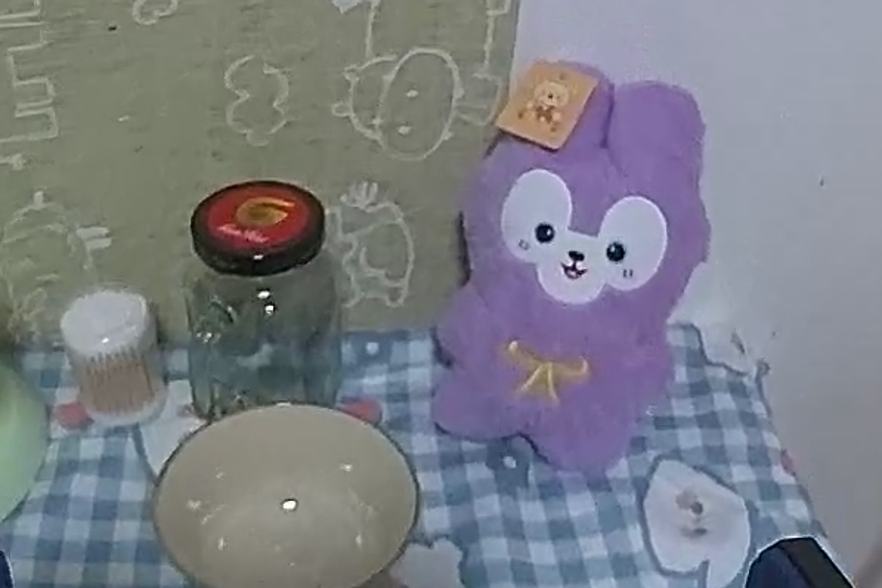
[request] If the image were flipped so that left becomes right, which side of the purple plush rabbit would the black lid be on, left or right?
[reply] right
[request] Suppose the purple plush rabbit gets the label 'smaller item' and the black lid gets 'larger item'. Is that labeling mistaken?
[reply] yes
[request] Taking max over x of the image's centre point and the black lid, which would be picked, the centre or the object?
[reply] the centre
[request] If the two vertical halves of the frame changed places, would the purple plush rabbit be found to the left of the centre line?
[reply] yes
